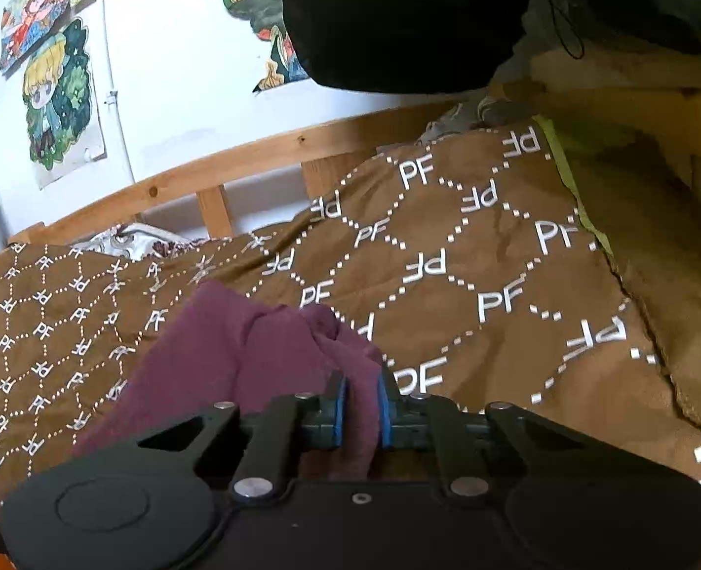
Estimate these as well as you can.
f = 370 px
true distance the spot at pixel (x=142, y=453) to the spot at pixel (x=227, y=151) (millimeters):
577
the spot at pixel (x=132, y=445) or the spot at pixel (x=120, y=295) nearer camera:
spot at pixel (x=132, y=445)
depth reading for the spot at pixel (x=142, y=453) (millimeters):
60
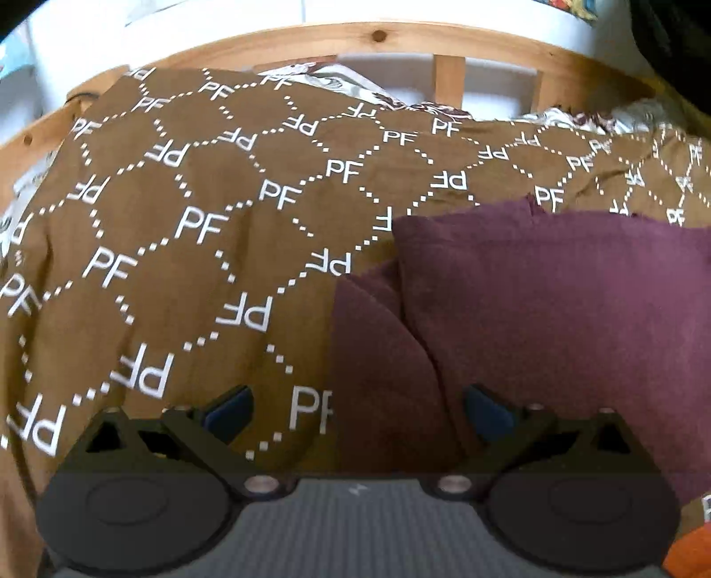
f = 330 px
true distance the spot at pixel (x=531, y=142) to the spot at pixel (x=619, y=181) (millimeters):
118
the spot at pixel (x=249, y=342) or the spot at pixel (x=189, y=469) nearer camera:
spot at pixel (x=189, y=469)
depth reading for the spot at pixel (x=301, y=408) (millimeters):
177
